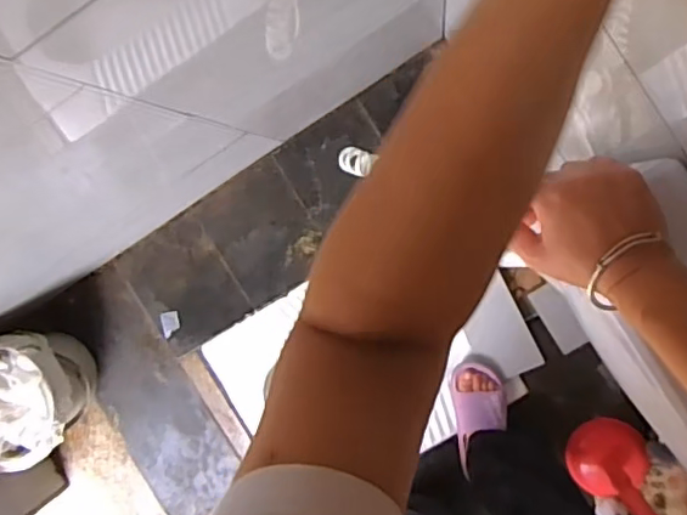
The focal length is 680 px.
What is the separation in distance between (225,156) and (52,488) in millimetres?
812

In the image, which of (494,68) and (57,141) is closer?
(494,68)

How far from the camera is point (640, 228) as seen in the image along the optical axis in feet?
1.536

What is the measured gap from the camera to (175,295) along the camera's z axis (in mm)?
1474

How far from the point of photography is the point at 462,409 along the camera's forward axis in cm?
135.8

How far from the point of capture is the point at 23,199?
1384mm

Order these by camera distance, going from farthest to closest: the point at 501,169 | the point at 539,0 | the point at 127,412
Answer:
the point at 127,412, the point at 501,169, the point at 539,0

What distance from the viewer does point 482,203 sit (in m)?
0.260

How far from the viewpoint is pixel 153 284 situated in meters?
1.467

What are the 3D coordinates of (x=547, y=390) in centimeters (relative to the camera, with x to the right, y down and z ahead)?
(40.5, 26.3, 136.6)

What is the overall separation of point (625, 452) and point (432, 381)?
117.5 centimetres

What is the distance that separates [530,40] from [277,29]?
1.077 metres

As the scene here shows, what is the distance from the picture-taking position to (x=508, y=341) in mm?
1376

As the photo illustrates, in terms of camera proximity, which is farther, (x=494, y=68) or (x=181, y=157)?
(x=181, y=157)

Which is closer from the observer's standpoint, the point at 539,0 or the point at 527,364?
the point at 539,0

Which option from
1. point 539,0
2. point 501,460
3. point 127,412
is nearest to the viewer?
point 539,0

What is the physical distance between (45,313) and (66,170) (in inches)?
12.27

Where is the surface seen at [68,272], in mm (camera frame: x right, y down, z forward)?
(-560, 30, 1396)

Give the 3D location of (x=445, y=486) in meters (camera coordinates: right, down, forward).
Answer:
(0.198, 0.444, 1.342)

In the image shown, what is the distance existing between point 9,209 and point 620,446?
1.290m

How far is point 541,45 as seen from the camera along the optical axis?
22.3 centimetres

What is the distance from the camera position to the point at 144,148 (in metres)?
1.413

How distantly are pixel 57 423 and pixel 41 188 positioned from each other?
0.472 meters
